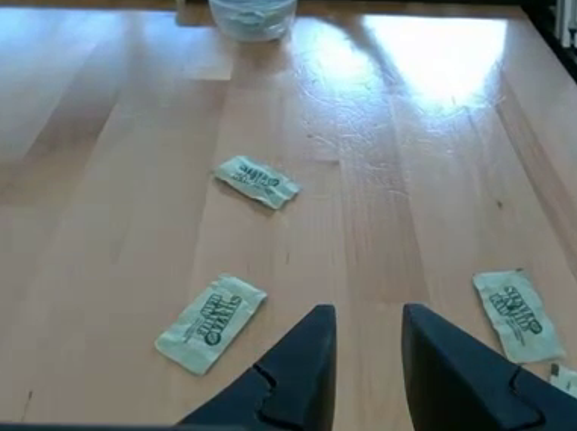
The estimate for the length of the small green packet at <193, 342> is 0.063 m.
